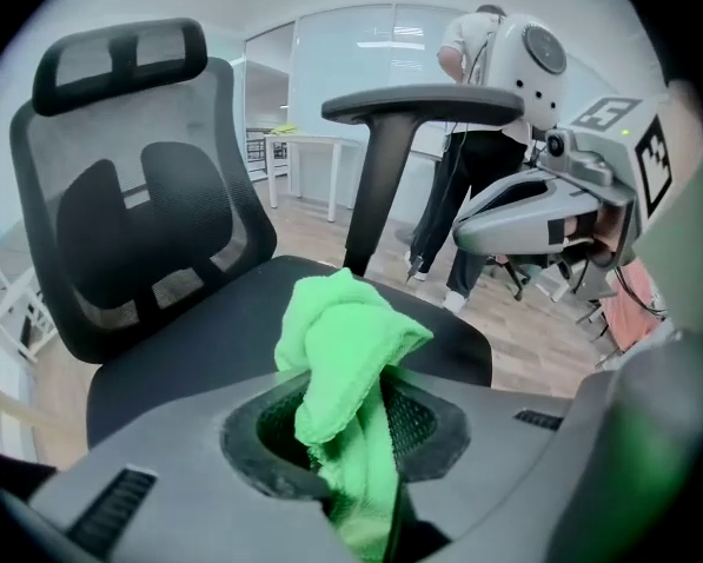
depth of the surface at (443, 280) Estimated at 123.5 cm.
Please tell me the depth of the cloth seen at (345, 361) as seen from the camera. About 8.7 cm from the camera.
Let me know the depth of the surface at (403, 399). Approximately 7.6 cm.
